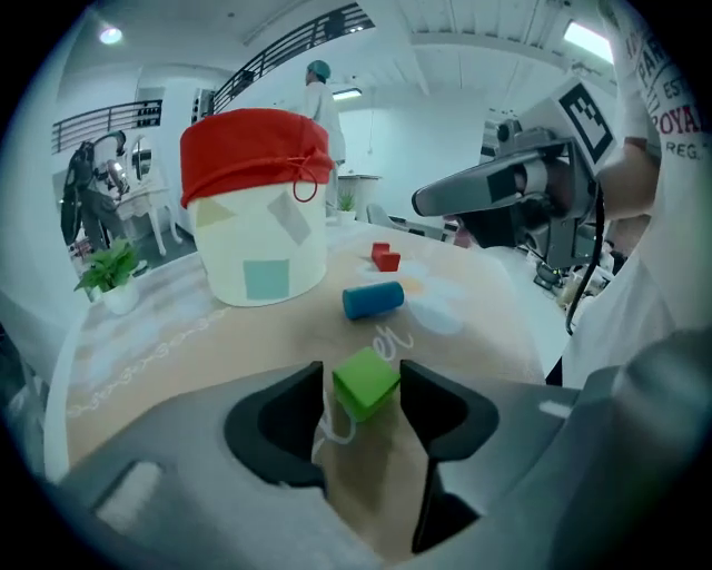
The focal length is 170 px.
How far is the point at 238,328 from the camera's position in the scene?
5.65 inches

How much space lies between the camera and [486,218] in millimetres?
129

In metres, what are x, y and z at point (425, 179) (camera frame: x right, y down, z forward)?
(1.164, -1.750, 2.542)

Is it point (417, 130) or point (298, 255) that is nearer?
point (298, 255)

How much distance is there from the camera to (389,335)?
15.7cm

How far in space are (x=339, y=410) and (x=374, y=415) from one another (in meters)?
0.02

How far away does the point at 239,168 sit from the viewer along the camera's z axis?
10.1 centimetres

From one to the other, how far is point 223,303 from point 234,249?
8.1 cm

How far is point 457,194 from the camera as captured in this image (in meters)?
0.10

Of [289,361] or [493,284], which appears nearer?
[289,361]

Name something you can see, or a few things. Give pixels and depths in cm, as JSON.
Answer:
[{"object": "green block", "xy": [365, 381], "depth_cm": 8.7}, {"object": "red-rimmed container", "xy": [263, 255], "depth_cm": 15.0}]

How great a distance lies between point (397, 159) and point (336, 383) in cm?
341.4

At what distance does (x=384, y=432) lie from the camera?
8.4 centimetres

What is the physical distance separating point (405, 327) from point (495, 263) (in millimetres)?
375

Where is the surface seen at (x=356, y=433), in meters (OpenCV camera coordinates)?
(-0.001, 0.095, 0.083)

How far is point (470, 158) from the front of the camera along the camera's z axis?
79.91 inches

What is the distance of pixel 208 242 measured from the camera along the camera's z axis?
131 millimetres

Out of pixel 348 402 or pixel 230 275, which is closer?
pixel 348 402
